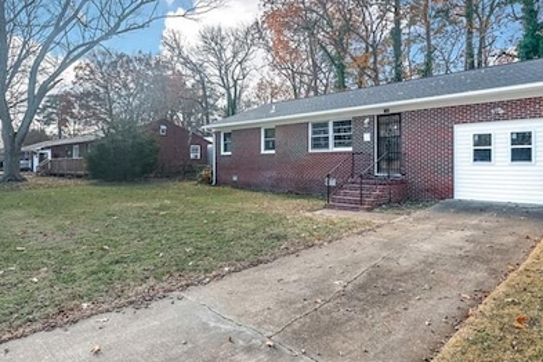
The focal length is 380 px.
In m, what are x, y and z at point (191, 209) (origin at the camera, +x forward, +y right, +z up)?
(10.73, -2.10, -0.74)

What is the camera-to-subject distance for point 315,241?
6.46m

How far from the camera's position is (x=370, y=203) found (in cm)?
980

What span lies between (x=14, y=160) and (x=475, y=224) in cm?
2351

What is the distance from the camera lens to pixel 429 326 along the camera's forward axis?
10.6 feet

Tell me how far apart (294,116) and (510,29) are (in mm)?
13025

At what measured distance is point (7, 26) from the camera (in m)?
21.3

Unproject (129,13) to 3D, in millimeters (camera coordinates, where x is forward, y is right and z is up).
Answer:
(20469, -7271, 8809)

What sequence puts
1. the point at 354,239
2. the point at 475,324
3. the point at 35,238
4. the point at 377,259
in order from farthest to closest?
the point at 35,238 > the point at 354,239 > the point at 377,259 > the point at 475,324

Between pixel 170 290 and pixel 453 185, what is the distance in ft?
26.6

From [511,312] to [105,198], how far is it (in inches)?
536

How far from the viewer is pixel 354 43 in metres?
24.3

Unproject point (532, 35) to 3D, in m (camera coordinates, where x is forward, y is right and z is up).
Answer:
(15.53, 11.84, 6.60)

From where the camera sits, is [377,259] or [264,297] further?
[377,259]

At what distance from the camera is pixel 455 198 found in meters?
9.75

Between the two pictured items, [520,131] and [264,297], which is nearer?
[264,297]

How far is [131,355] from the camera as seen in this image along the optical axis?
3.22m

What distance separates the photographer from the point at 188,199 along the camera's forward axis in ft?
43.1

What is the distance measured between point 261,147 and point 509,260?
39.9 ft

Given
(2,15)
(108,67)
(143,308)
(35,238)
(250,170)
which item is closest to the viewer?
(143,308)

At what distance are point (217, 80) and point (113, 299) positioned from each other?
32029mm

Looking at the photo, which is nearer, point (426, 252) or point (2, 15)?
point (426, 252)

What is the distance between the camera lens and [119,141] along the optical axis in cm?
2168
